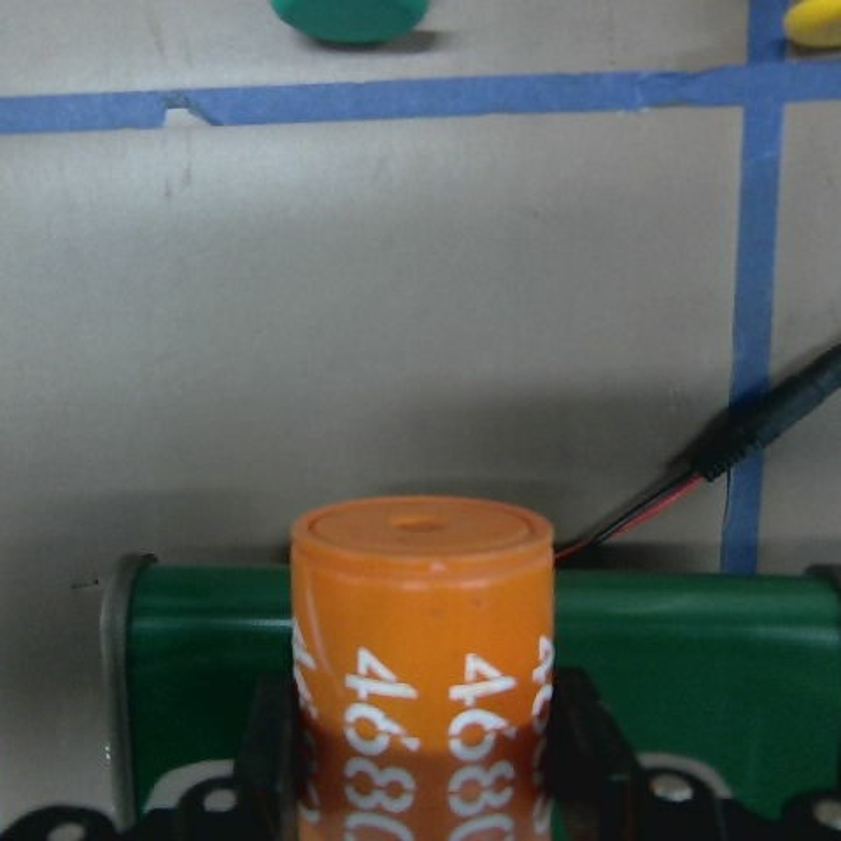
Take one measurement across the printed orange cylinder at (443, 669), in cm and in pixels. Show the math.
Physical span ≈ 4.4 cm
Opposite edges: (295, 669), (551, 669)
Span in the image = 551 - 295 = 256 px
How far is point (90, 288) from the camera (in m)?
0.236
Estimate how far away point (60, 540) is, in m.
0.252
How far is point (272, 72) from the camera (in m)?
0.222
